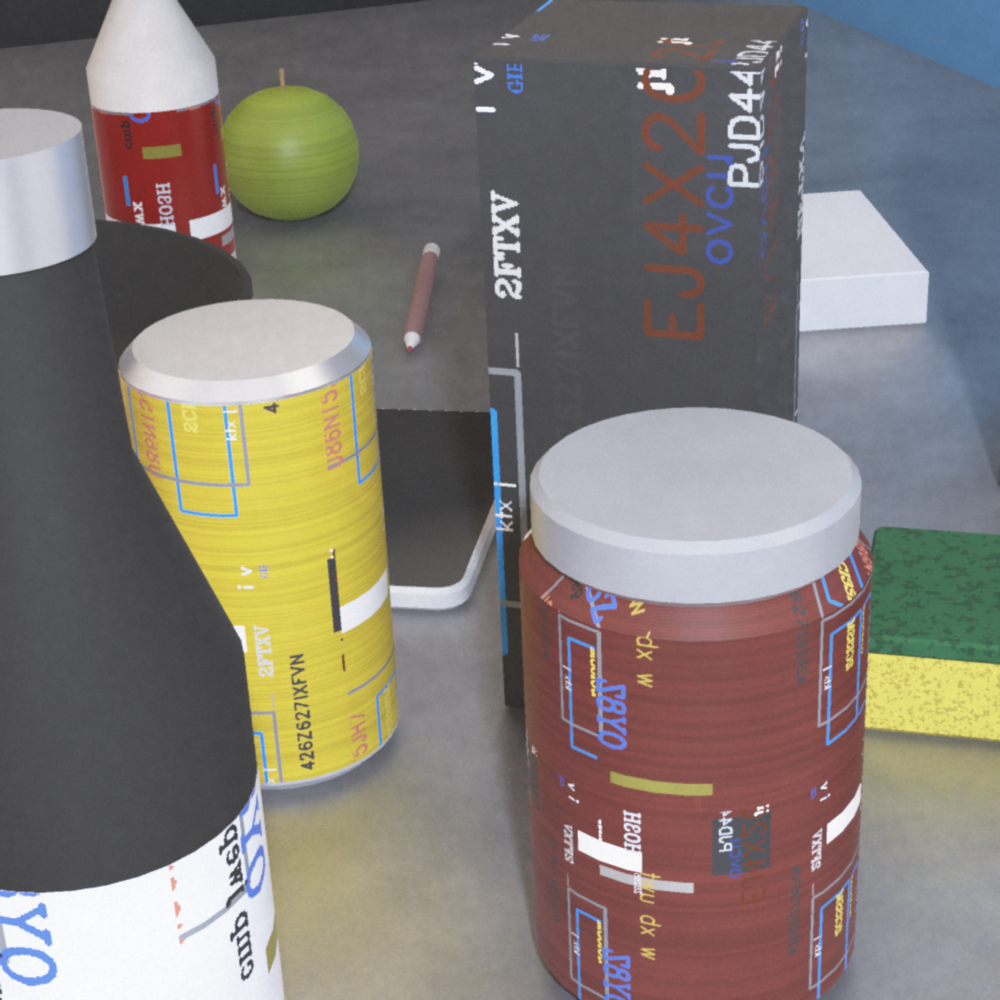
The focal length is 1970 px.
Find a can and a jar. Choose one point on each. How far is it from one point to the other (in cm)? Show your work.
Can: at (279, 514), depth ~ 50.2 cm
Jar: at (695, 706), depth ~ 40.2 cm
Offset in the image plane ~ 10.4 cm
Depth offset = 50.2 - 40.2 = 10.0 cm
Distance = sqrt(offset in the image plane**2 + depth offset**2) = sqrt(10.4**2 + 10.0**2) = 14.4 cm
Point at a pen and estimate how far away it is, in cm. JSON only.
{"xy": [421, 296], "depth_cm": 86.9}
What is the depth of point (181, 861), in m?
0.32
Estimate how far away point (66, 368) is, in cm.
29.7
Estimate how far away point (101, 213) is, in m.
1.02
